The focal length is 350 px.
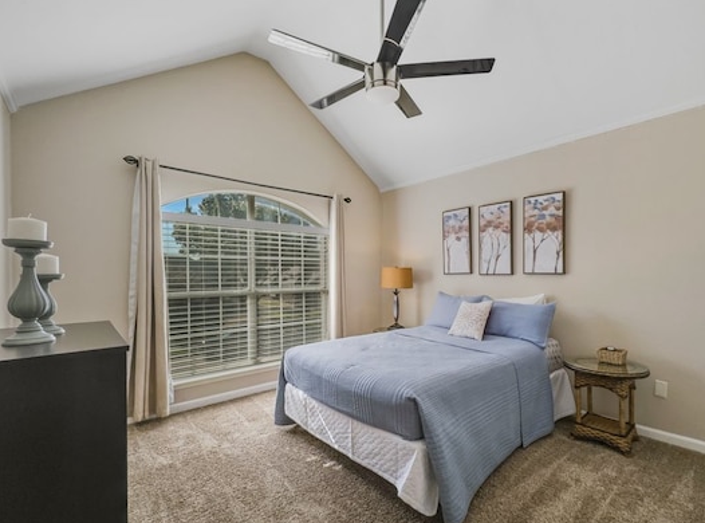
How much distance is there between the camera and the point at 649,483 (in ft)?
6.07

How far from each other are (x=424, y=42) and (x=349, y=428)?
2972 mm

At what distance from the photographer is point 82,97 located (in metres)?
3.04

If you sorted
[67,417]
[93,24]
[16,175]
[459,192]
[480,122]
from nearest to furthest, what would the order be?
[67,417] < [93,24] < [16,175] < [480,122] < [459,192]

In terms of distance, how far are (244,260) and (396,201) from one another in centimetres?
210

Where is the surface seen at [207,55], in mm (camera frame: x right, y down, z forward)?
(-1312, -1881, 3464)

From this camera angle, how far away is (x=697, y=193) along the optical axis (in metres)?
2.27

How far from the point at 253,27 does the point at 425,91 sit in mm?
1615

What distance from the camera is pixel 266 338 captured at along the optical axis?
156 inches

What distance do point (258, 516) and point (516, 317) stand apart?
2352mm

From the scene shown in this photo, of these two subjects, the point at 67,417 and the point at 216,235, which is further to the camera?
the point at 216,235

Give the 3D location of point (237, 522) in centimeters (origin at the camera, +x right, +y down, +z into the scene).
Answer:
(-58, 134, 178)

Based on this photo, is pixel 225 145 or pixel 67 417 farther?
pixel 225 145

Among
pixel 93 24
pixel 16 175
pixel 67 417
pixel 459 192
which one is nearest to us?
pixel 67 417

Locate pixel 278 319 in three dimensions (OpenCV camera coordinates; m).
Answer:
(-0.83, 0.68, 4.06)

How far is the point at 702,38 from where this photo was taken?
2.06m

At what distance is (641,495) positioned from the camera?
1.75 metres

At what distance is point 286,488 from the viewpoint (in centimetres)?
204

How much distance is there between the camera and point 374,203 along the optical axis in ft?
16.0

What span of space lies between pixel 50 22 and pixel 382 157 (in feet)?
9.97

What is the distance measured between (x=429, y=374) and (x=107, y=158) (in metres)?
3.07

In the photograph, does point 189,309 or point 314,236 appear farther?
point 314,236

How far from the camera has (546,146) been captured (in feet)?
10.3
